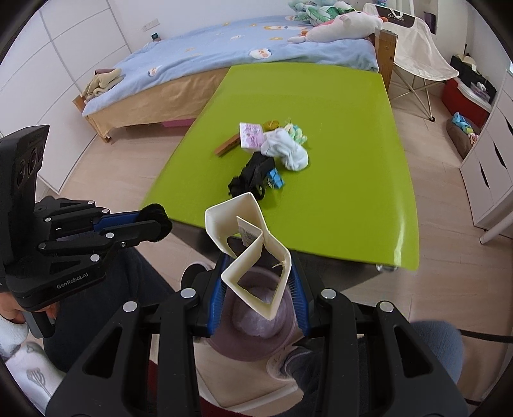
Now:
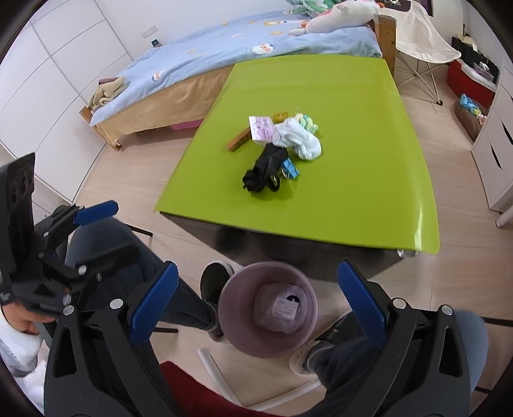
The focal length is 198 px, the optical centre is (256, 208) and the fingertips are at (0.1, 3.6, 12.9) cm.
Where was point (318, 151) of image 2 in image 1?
[305, 163]
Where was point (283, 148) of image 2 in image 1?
[271, 157]
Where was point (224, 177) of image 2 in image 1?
[210, 182]
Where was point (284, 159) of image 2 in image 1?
[271, 169]
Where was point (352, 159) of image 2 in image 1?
[338, 172]
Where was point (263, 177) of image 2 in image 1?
[248, 185]
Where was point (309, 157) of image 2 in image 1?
[295, 168]
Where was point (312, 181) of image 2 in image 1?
[297, 192]
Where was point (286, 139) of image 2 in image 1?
[274, 149]
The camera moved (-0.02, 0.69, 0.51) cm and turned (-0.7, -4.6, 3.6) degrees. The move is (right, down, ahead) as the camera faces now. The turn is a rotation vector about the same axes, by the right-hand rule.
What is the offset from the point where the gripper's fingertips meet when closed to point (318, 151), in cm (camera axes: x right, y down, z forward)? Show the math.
In image 1: (305, 163)
Lens distortion: small
Without the rotation = (305, 163) rotated by (0.7, 4.6, -3.6) degrees = (319, 156)
Parallax in y = 156 - 151 = 5 px, too small to triangulate
Estimated depth ≈ 27.0 cm
Right of the camera ≈ 9.0 cm
Down from the camera ≈ -8.2 cm
From the fingertips = (right, down, depth) - fingertips = (9.0, -8.2, 27.0) - (0.1, 3.6, 12.9) = (8.9, -11.8, 14.1) cm
Is that point where the fingertips would close? no
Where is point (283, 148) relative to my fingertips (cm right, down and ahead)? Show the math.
In image 1: (271, 157)
Lens distortion: small
Without the rotation = (271, 157) rotated by (0.7, 4.6, -3.6) degrees = (284, 153)
Parallax in y = 153 - 148 = 5 px, too small to triangulate
Estimated depth ≈ 26.4 cm
Right of the camera ≈ 3.8 cm
Down from the camera ≈ -8.3 cm
From the fingertips = (right, down, depth) - fingertips = (3.8, -8.3, 26.4) - (0.1, 3.6, 12.9) = (3.7, -11.9, 13.5) cm
Is that point where the fingertips would close? no
